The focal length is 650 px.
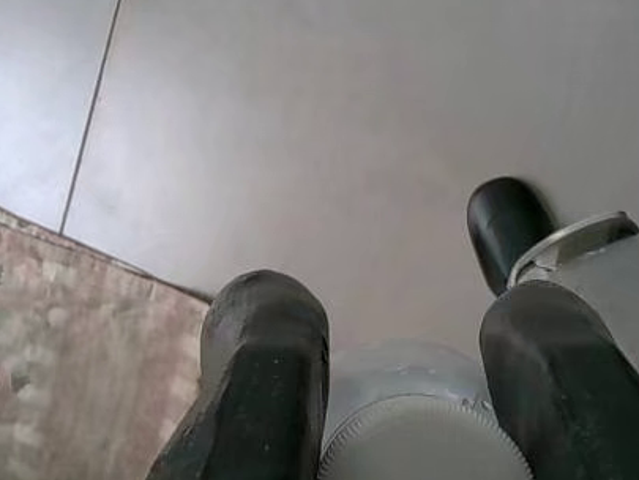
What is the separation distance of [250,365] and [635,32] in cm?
59.8

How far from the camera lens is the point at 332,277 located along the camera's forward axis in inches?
25.88

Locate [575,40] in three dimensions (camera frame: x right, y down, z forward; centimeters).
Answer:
(22.8, -17.8, 57.3)

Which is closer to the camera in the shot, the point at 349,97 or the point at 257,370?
the point at 257,370

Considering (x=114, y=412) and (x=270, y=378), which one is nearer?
(x=270, y=378)

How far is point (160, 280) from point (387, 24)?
351mm

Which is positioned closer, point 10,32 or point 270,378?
point 270,378

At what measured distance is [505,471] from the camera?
69mm

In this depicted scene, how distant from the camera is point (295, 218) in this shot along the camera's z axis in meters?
0.66

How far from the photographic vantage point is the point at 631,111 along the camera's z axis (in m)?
0.57

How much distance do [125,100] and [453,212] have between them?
0.35 meters

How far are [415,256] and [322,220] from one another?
0.327 feet

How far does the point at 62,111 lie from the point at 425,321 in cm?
43.6

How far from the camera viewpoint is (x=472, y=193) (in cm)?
61.2

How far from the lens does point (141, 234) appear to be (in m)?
0.70

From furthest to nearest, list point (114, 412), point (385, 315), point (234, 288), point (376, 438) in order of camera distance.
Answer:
point (114, 412), point (385, 315), point (234, 288), point (376, 438)

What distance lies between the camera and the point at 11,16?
69.8cm

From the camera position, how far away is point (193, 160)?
0.68 m

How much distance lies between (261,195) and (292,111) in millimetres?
89

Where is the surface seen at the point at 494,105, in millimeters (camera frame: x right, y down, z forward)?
(162, -124, 596)

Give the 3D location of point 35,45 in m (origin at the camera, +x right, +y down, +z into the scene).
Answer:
(-0.291, -0.199, 0.697)

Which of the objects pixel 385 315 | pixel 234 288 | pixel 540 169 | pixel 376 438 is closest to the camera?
pixel 376 438

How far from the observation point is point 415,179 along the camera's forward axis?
2.043 feet
